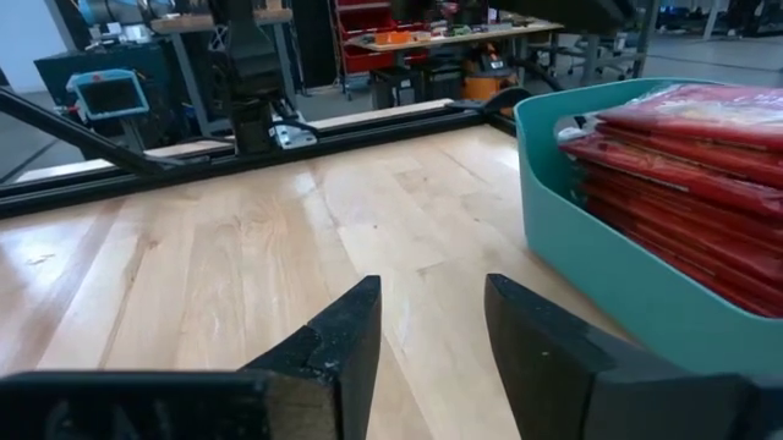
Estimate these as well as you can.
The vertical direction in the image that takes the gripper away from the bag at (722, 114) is down.
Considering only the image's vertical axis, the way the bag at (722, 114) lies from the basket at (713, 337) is up.
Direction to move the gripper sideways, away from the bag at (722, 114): left.
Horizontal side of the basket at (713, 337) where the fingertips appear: left
